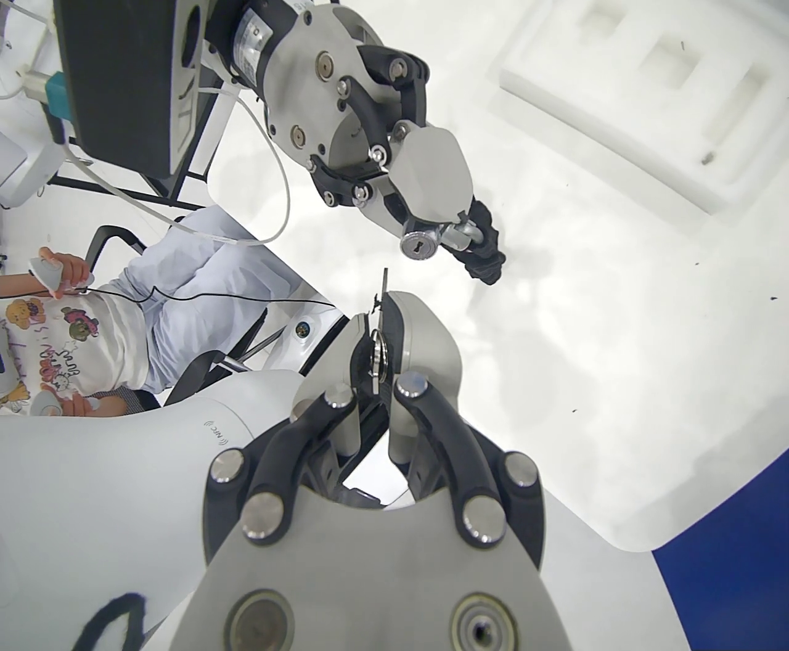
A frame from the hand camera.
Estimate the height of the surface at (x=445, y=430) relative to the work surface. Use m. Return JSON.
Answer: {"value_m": 0.365}
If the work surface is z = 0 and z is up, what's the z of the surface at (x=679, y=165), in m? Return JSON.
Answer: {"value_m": 0.036}
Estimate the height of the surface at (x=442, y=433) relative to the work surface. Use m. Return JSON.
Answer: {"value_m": 0.366}
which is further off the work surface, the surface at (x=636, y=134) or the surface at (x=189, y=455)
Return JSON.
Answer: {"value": "surface at (x=189, y=455)"}
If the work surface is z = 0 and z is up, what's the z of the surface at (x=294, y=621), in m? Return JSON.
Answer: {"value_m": 0.408}
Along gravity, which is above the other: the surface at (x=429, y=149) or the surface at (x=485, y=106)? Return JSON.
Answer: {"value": "surface at (x=429, y=149)"}
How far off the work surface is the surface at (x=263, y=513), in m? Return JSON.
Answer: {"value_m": 0.399}
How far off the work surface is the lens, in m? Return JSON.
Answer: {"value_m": 0.436}
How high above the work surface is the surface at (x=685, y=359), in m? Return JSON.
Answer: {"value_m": 0.000}
